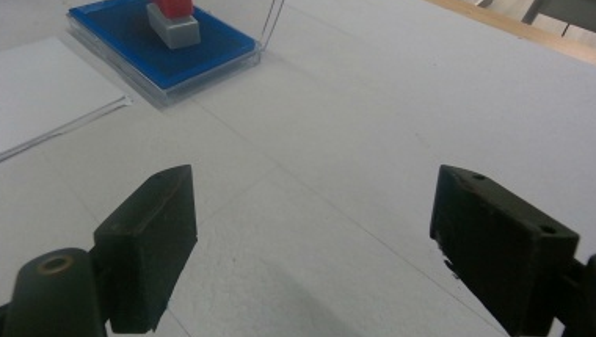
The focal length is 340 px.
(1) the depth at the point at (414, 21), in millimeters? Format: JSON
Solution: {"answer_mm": 348}
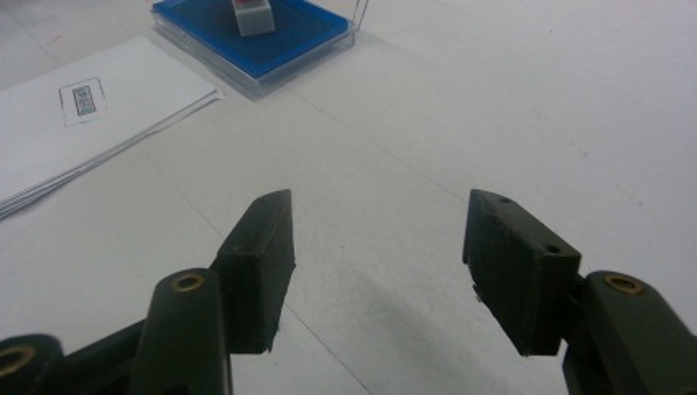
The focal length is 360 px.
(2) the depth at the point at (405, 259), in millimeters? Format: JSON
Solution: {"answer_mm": 157}
